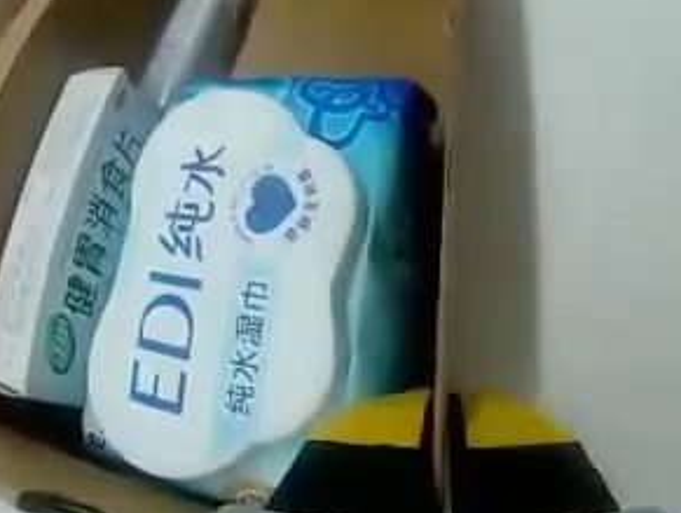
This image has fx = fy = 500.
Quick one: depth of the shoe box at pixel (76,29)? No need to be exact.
163 mm
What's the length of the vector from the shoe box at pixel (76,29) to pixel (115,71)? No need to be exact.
35 mm
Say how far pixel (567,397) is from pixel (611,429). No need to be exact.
20 mm
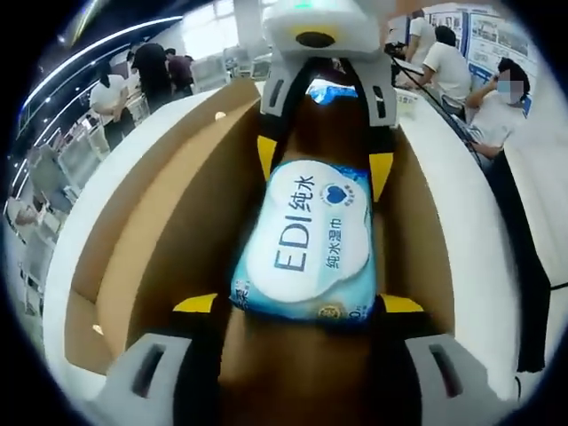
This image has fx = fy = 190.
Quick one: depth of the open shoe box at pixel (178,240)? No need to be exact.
96 mm
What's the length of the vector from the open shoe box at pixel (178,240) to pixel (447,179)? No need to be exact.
342 mm
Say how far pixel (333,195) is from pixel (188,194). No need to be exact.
98 mm
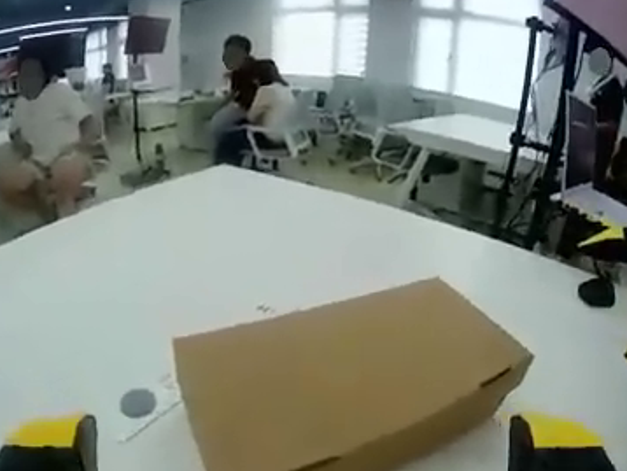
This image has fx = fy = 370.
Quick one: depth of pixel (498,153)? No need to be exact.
1852 mm
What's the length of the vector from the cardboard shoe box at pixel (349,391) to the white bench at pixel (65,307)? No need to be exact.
435 mm
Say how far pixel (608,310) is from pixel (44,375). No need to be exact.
895 mm
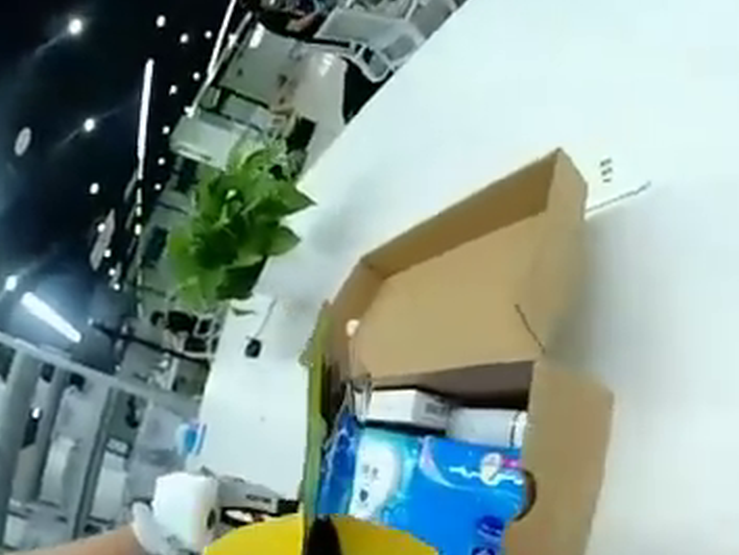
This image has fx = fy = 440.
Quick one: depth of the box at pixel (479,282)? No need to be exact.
349 mm
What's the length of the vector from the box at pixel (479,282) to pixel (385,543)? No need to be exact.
279 mm
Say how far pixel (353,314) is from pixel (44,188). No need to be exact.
3735 mm
